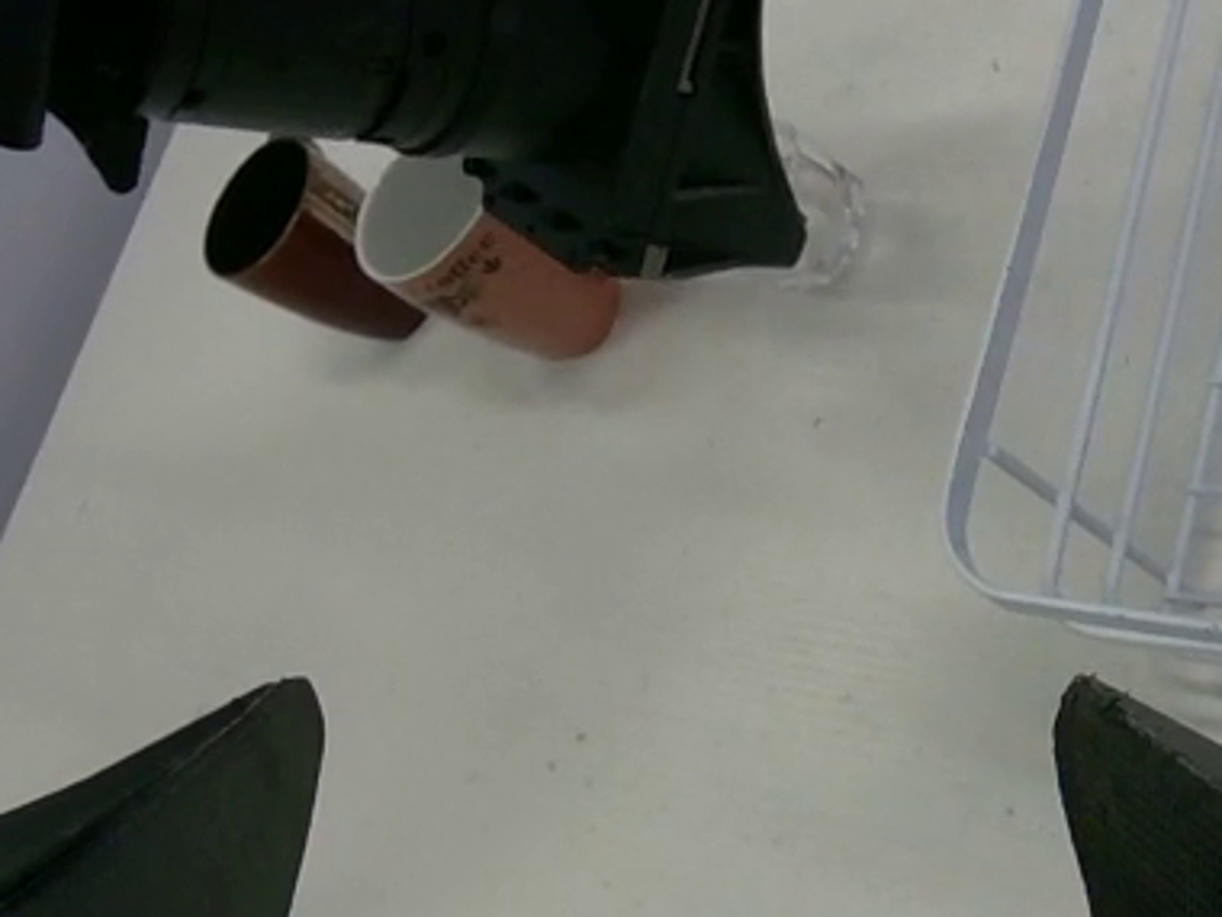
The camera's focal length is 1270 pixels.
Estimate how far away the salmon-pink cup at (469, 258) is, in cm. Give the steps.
Actual span ~ 10.1 cm
Edges: (374, 190), (597, 349)
Span in pixels = sqrt((597 - 374)**2 + (349 - 190)**2) = 274 px
Distance from the camera = focal length * actual span / span in pixels = 1270 * 10.1 / 274 = 46.8 cm
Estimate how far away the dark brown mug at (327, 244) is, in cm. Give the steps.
Actual span ~ 5.6 cm
Edges: (296, 309), (356, 188)
Span in pixels = sqrt((356 - 296)**2 + (309 - 188)**2) = 135 px
Distance from the camera = focal length * actual span / span in pixels = 1270 * 5.6 / 135 = 52.7 cm
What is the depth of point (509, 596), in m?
0.478
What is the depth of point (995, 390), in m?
0.260
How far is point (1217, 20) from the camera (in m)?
0.386
